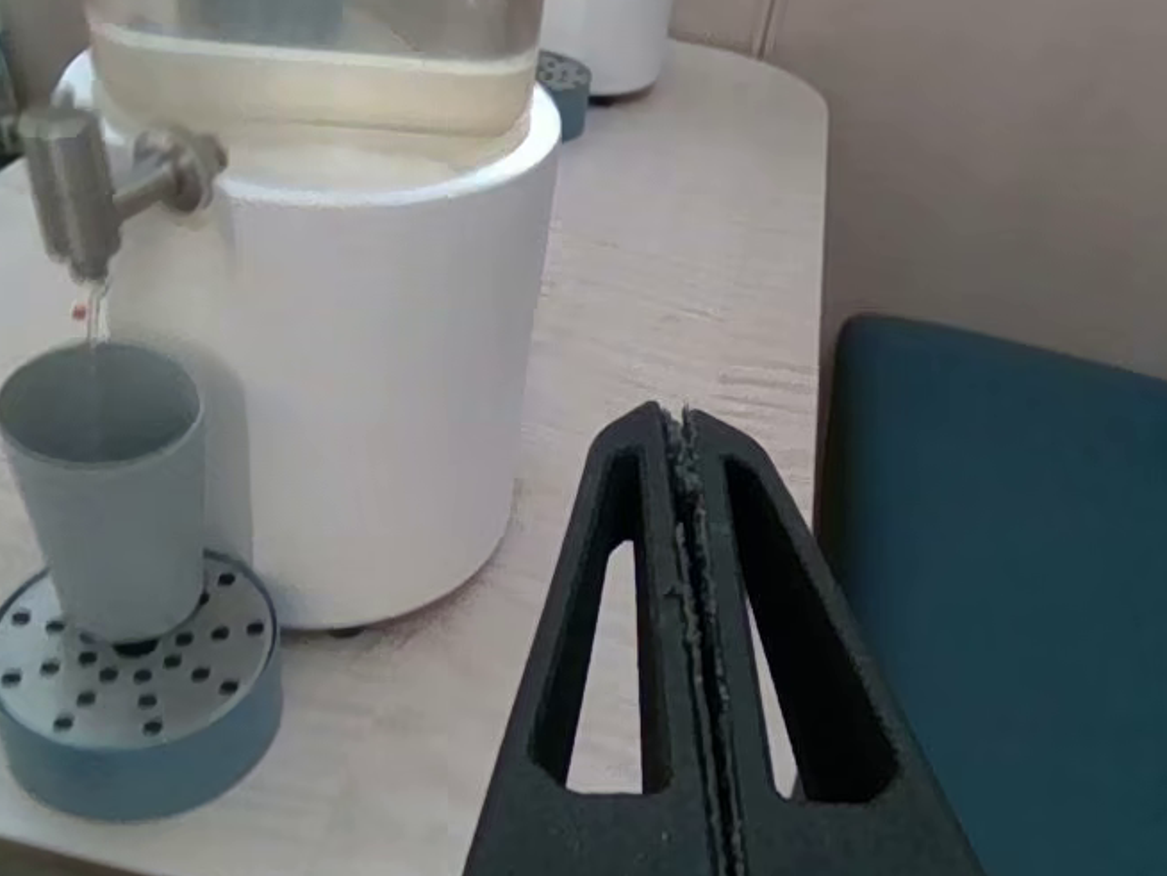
<question>If the gripper ignored the item closer to the image's bottom edge, which of the tap at x=82, y=202 or the cup at x=99, y=411 would it pick?</question>
<answer>the tap</answer>
<question>If the goal is to get the tap at x=82, y=202 nearer the photo's vertical midline, should I tap its right or left side?</question>
<answer>left</answer>
